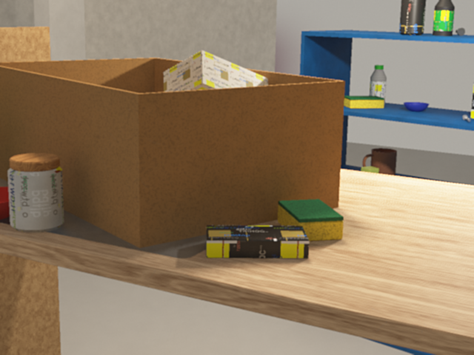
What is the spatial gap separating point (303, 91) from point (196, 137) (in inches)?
8.49

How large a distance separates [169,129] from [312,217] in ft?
0.815

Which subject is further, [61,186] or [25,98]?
[25,98]

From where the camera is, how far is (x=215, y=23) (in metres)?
5.923

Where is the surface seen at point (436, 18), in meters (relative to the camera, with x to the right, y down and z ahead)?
(0.582, -0.465, 2.200)

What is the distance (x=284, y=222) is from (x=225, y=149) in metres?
0.151

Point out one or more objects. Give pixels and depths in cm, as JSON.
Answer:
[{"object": "box", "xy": [257, 242], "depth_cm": 103.6}]

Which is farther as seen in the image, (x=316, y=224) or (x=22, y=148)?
(x=22, y=148)

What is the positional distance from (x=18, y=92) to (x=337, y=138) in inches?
22.61

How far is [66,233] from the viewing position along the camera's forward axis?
113.7cm

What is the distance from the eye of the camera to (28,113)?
133.4 cm

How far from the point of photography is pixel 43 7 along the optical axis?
11.080 feet

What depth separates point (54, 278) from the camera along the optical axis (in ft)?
6.905

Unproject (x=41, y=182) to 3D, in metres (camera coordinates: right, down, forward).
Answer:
(-0.290, 0.007, 1.117)

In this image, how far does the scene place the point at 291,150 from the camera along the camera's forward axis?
1221 mm

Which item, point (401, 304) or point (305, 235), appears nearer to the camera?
point (401, 304)

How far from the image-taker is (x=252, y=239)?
1039mm

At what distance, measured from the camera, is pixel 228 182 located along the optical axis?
1.153 meters
